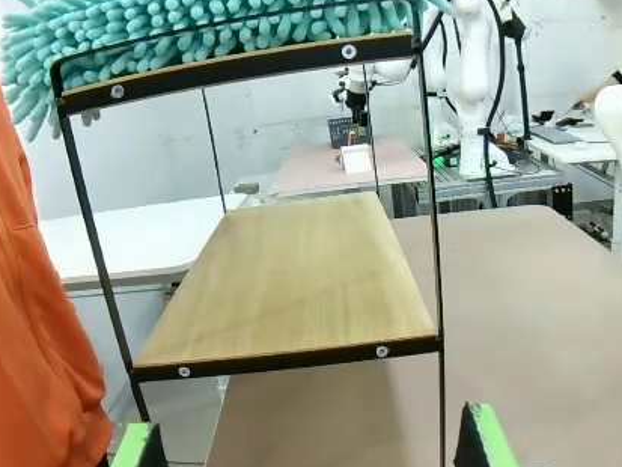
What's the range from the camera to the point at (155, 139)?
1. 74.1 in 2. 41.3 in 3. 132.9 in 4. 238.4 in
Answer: 3.
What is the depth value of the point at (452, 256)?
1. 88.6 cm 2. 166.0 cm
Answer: 1.
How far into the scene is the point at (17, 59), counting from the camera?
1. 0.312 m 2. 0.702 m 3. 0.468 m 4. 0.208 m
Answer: 1.
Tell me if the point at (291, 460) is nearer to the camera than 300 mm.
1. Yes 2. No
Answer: 2.
